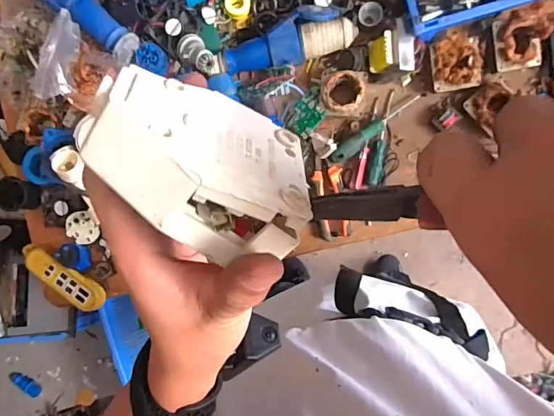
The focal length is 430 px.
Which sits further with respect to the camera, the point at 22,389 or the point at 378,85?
the point at 22,389

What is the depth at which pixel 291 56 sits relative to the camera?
778mm

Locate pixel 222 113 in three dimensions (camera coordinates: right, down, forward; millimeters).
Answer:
(-24, -41, 188)

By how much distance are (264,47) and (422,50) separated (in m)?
0.28

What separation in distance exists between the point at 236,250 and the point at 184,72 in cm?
73.8

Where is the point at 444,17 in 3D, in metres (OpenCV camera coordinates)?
(0.269, -0.308, 0.743)

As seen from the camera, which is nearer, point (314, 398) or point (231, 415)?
point (314, 398)

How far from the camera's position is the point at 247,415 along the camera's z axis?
1.283 feet

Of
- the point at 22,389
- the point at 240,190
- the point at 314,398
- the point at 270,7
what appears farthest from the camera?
the point at 22,389

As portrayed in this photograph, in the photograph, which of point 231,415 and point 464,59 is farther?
point 464,59

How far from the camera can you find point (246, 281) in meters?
0.15

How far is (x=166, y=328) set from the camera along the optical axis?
19.7 centimetres

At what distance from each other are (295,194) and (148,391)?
15.7 centimetres

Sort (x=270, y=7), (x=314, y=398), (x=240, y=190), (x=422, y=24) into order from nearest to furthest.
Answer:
(x=240, y=190) → (x=314, y=398) → (x=422, y=24) → (x=270, y=7)

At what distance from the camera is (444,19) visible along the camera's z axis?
744 millimetres

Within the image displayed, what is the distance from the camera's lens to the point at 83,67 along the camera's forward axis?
70.2cm

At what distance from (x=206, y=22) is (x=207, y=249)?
2.483 ft

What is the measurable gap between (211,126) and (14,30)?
0.92 meters

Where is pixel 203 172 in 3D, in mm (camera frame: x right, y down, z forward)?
(-27, -13, 154)

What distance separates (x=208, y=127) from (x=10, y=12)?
2.957 feet

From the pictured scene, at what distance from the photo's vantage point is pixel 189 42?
77.6 cm

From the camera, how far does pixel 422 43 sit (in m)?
0.79

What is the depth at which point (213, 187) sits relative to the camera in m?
0.15
